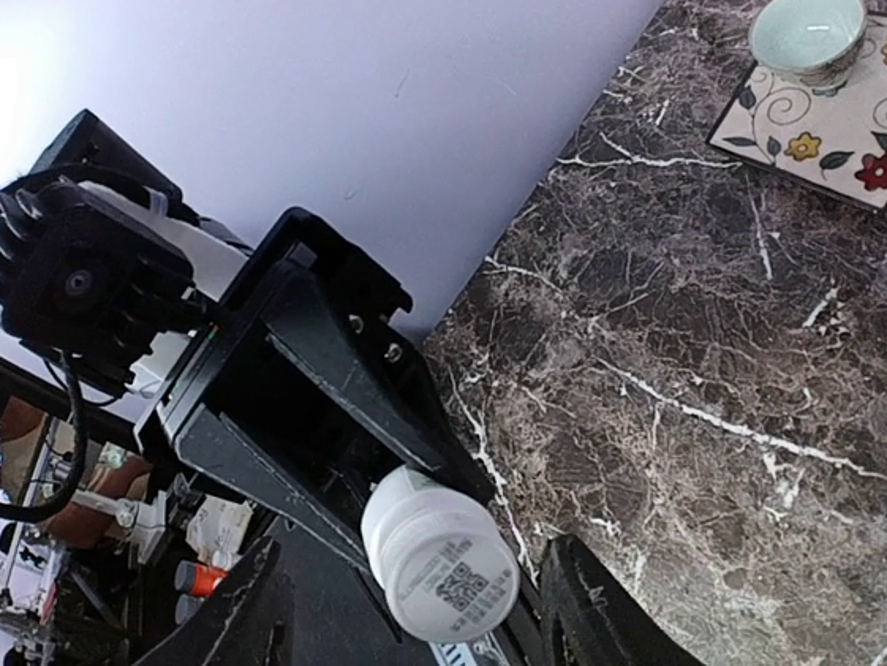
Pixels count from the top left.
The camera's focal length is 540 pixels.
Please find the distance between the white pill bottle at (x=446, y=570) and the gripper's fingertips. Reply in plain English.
Measured from the fingertips, the white pill bottle at (x=446, y=570) is 0.6 cm away.

